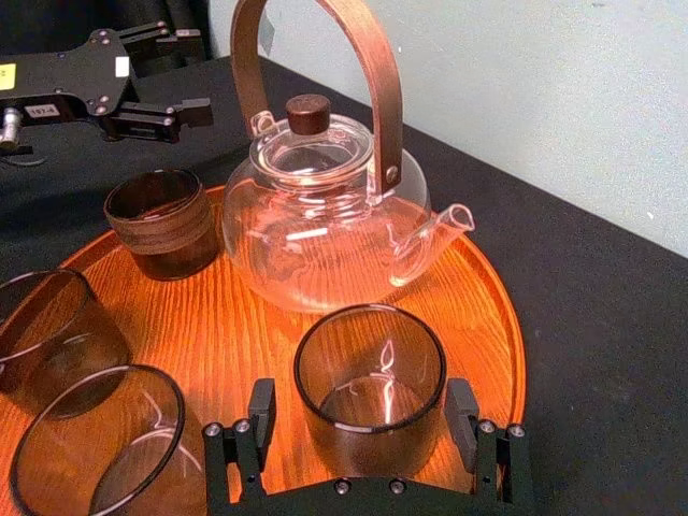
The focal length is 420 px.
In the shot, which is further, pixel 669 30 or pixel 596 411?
pixel 669 30

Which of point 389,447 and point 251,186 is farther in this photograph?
point 251,186

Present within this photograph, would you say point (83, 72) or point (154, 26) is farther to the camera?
point (154, 26)

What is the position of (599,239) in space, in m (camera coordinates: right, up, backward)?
(0.198, 0.020, -0.328)

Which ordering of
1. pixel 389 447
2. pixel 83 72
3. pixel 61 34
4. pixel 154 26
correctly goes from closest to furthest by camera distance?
pixel 389 447 < pixel 83 72 < pixel 154 26 < pixel 61 34

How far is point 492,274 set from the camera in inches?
11.06

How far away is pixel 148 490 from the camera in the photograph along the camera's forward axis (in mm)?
154

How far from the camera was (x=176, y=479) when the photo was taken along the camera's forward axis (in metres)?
0.169

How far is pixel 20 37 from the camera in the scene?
0.741 metres

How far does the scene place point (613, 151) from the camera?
323 millimetres

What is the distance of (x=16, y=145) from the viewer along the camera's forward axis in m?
0.274

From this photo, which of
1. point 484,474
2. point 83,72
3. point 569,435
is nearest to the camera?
point 484,474

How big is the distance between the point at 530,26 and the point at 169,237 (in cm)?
32.1

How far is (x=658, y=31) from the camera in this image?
0.268 metres

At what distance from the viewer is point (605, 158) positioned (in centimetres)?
33.0

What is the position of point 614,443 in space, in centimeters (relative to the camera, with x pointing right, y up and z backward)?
(13.6, -9.1, -21.2)

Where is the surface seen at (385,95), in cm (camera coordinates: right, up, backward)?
(1.9, 8.1, -20.1)

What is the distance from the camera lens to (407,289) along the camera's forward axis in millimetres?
296

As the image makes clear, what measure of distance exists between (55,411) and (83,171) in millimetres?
382

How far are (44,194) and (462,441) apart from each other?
1.596 ft

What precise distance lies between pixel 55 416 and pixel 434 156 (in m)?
0.386

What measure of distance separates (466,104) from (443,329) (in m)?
0.261

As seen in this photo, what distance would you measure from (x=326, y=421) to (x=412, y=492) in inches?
2.16
